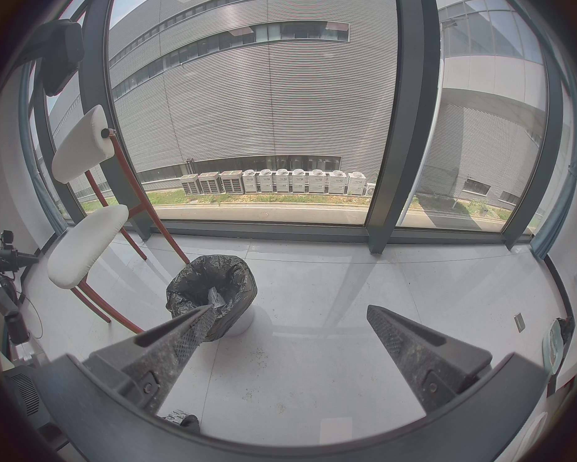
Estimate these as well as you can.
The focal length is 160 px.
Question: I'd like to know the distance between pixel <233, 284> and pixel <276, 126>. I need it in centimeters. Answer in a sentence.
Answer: The vector from pixel <233, 284> to pixel <276, 126> has a length of 60.5cm.

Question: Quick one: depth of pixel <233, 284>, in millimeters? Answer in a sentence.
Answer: From where the picture was taken, pixel <233, 284> is about 435mm away.

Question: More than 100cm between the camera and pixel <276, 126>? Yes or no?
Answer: No.

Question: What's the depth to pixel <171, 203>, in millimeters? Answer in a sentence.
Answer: The z-distance from the camera to pixel <171, 203> is 900mm.

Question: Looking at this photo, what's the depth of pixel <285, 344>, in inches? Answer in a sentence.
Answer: Pixel <285, 344> lies at roughly 19.4in from the camera.

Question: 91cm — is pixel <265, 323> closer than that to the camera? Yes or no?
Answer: Yes.

